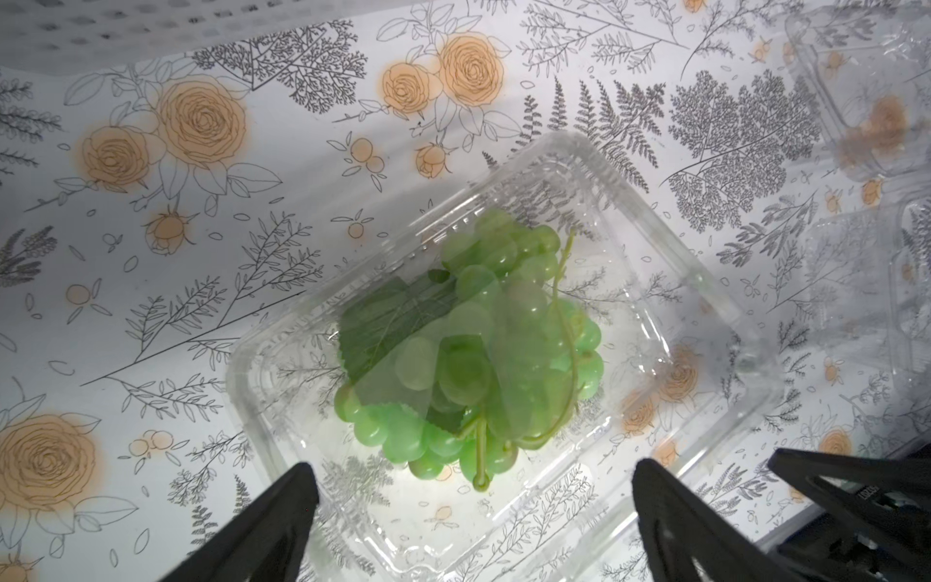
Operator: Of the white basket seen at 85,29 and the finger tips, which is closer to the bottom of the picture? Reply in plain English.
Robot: The finger tips are nearer the bottom of the picture than the white basket seen at 85,29.
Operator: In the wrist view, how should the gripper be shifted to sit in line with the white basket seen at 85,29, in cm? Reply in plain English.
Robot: 17.8 cm to the left and 12.0 cm up in the tool frame.
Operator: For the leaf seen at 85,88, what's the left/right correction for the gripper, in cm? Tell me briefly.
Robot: Estimate: 18.2 cm to the left.
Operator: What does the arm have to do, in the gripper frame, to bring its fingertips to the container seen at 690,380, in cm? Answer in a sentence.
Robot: Move the gripper 16.2 cm to the right, 7.8 cm down and 12.5 cm forward.
